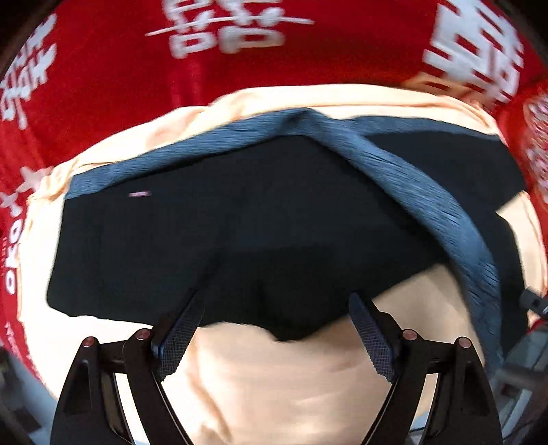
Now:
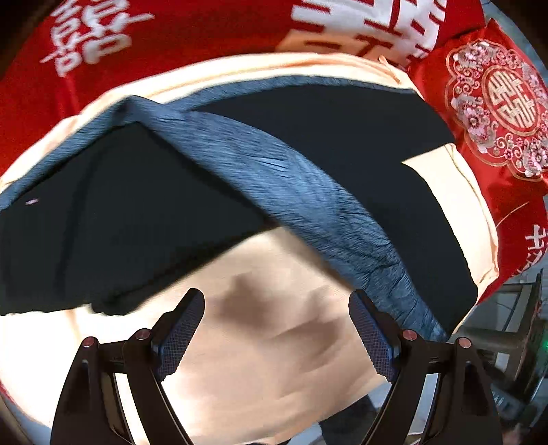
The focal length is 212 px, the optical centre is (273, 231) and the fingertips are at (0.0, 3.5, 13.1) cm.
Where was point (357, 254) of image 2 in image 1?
[481, 291]
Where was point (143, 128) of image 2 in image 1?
[314, 144]
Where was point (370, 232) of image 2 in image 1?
[490, 274]
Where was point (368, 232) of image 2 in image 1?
[489, 275]
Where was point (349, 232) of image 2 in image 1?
[481, 273]
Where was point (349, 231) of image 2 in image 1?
[481, 272]
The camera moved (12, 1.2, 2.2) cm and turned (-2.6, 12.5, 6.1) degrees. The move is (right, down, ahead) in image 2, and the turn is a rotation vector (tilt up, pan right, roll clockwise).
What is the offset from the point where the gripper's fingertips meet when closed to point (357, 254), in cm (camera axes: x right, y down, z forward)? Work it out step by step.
In image 1: (481, 291)
Lens distortion: too large to triangulate
Depth by eye ~ 17.1 cm
Right of the camera ~ 7.2 cm
Down from the camera ~ 2.0 cm
From the fingertips = (right, down, depth) - fingertips = (7.2, 2.0, 17.1) - (0.0, 3.5, 13.1) = (7.2, -1.5, 4.0) cm
Would the fingertips close on that exact spot? no
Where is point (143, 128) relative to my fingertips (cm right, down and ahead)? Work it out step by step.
In image 1: (314, 144)
Lens distortion: too large to triangulate
Depth by eye ~ 15.6 cm
Right of the camera ~ -12.4 cm
Down from the camera ~ -9.8 cm
From the fingertips = (right, down, depth) - fingertips = (-12.4, -9.8, 15.6) - (0.0, 3.5, 13.1) = (-12.4, -13.3, 2.5) cm
Would the fingertips close on that exact spot? no
